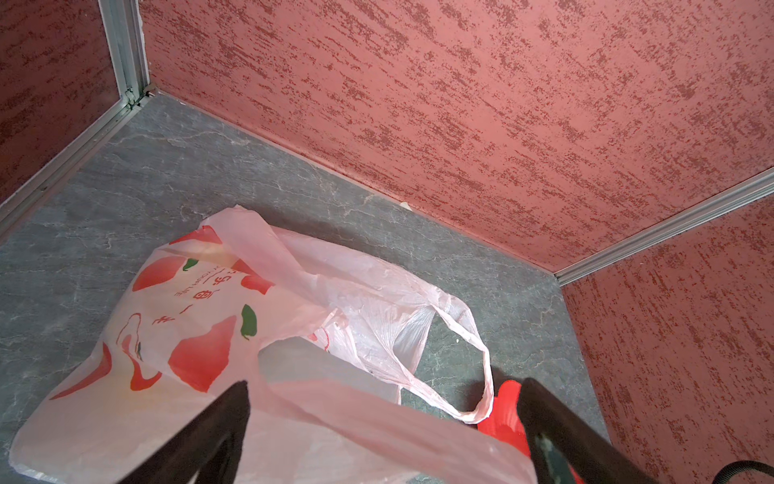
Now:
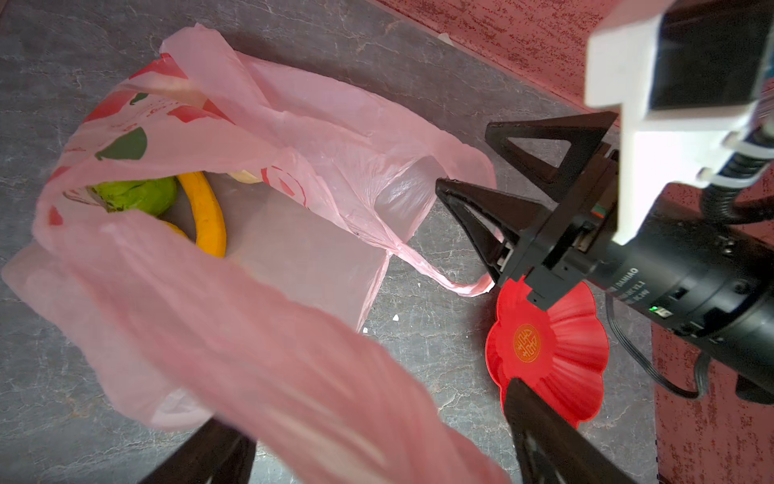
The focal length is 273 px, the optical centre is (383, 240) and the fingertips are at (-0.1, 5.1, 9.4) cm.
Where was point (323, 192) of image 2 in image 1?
[346, 337]
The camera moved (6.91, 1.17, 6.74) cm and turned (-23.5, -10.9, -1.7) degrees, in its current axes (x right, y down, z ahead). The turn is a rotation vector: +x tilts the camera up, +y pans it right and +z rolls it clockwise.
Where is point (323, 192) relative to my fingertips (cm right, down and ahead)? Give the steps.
Match in image 1: (346, 337)
Lens distortion: small
With the camera's turn undone = (346, 337) rotated by (23.5, 10.9, 1.7) degrees = (398, 220)
Disparity in x = 398 - 323 = 75 px
Pixels from centre = 398 - 383 = 15 px
Depth = (focal length * move right - pixels from centre * move ahead) / disparity = (273 * 6.91 - 15 * 6.74) / 75 = (1886.43 - 101.1) / 75 = 1785.33 / 75 = 23.8 cm
Right of the camera ≈ -5.3 cm
Down from the camera ≈ -3.9 cm
From the fingertips = (right, down, depth) - fingertips = (-5.3, -3.9, 23.8) - (-0.1, 5.1, 9.4) = (-5.2, -9.0, 14.4) cm
Between the fingers? no
